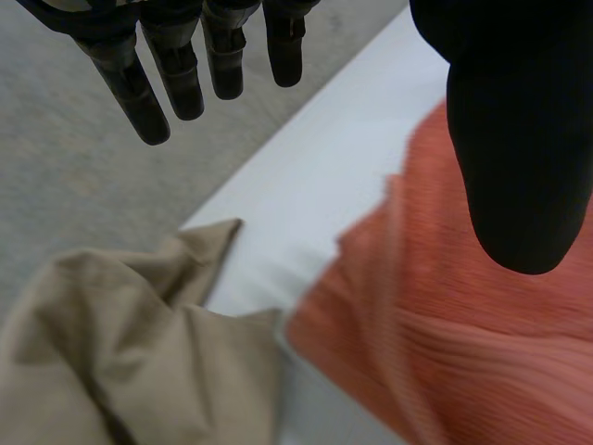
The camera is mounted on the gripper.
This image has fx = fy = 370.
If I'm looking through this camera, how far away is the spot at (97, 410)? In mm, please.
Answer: 204 mm
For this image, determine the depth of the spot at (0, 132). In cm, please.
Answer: 46.5 cm
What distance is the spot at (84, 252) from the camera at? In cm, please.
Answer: 26.5 cm
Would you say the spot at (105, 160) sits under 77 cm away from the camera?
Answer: yes
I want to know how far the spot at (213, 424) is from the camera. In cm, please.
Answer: 20.4 cm
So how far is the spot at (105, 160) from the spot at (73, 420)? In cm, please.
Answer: 43.1 cm
